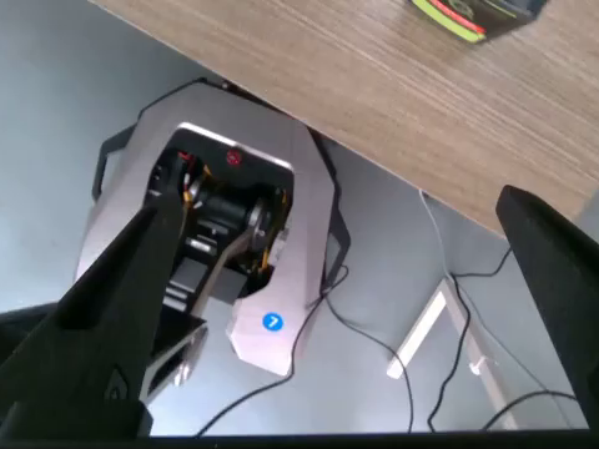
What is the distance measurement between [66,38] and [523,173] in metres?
1.196

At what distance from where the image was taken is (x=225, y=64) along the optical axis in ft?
1.046

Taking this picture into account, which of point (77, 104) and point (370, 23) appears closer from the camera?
point (370, 23)

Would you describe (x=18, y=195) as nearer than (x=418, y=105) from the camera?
No

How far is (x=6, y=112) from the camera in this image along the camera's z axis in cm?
115.3

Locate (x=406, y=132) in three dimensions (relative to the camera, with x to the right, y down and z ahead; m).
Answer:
(0.084, -0.072, 0.319)

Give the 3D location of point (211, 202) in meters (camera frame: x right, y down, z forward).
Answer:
(-0.201, -0.050, 0.938)

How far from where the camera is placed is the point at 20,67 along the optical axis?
1116 millimetres

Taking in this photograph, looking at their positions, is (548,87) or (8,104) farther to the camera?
(8,104)

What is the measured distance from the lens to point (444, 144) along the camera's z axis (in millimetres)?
318

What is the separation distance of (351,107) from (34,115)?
45.67 inches

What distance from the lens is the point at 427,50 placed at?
302 mm

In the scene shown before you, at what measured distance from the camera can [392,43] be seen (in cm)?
30.3

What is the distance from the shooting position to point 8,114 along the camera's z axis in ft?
3.783

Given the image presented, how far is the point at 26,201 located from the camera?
1213mm

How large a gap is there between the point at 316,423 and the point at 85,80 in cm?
126.8

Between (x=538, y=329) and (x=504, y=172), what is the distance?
1.096 meters

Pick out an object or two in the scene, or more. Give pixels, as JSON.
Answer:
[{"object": "dark bottle", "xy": [476, 13]}]
